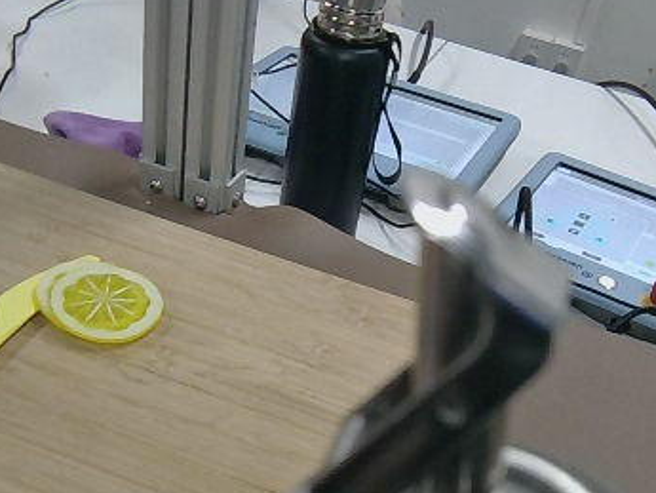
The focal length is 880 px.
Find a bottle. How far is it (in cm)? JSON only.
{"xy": [345, 42], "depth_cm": 65.1}
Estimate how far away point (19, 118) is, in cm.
86.2
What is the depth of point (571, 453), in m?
0.476
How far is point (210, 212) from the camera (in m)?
0.588
